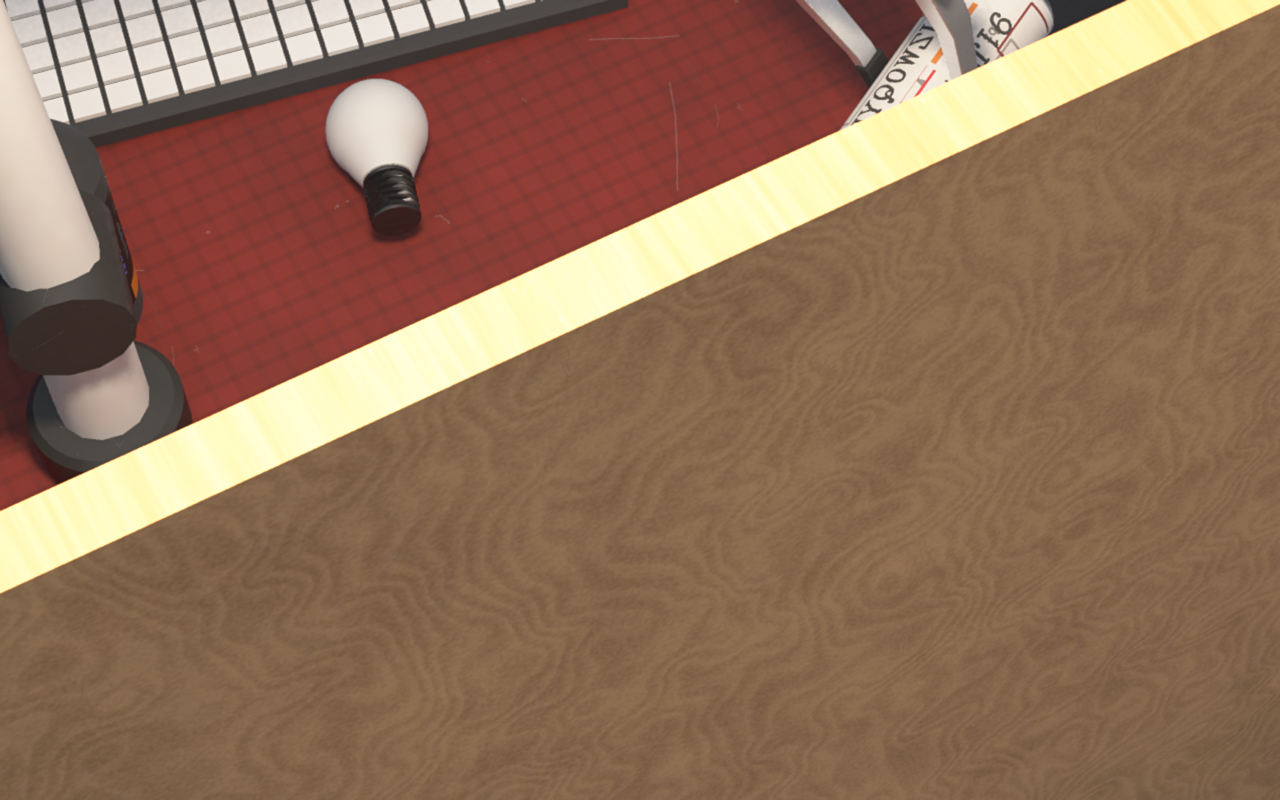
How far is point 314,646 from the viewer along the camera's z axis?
732 millimetres

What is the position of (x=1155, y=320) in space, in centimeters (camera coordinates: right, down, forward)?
(15.5, -2.4, 83.3)

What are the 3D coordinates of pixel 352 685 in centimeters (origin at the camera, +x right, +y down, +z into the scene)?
(-7.9, 7.8, 76.1)

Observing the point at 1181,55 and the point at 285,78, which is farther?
the point at 285,78

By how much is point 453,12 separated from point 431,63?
0.094 feet

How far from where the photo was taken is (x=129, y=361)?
4.131 feet

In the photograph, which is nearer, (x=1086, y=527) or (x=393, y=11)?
(x=1086, y=527)

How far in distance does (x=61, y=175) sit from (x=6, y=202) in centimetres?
2.7

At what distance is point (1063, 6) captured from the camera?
265.7 cm

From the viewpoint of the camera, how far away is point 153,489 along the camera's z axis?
0.651 metres

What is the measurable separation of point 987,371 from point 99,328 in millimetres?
518

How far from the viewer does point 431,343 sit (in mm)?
670

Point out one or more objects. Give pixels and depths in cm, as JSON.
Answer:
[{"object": "bulb", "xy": [381, 149], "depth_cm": 136.2}]

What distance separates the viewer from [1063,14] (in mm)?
2651

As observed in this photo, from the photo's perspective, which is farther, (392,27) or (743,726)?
(392,27)

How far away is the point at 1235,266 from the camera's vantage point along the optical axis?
2.725ft

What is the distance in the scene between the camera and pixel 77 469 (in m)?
1.284

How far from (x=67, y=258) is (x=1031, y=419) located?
490 millimetres
